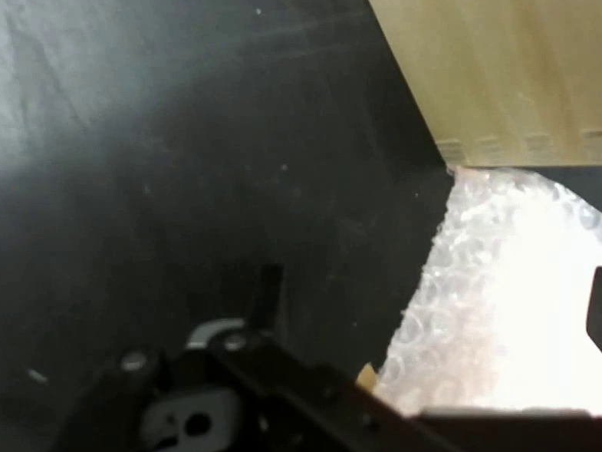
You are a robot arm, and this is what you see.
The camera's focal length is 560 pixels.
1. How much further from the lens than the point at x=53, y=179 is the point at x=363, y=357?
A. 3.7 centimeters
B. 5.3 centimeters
A. 3.7 centimeters
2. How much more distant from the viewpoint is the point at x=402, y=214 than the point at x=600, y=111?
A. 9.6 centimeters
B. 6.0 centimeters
B. 6.0 centimeters
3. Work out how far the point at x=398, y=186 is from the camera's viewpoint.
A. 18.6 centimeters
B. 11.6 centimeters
A. 18.6 centimeters
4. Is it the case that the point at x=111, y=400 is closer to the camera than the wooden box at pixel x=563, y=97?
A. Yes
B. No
A. Yes
